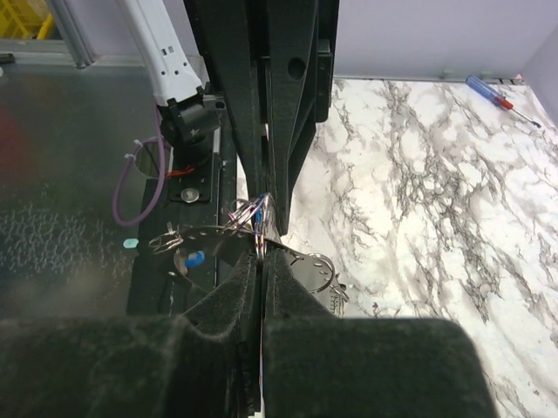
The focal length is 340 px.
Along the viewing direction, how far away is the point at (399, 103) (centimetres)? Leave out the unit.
74.7

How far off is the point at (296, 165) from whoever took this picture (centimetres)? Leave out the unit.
19.2

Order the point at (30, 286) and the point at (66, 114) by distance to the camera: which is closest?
point at (30, 286)

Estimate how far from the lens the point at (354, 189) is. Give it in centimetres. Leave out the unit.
62.1

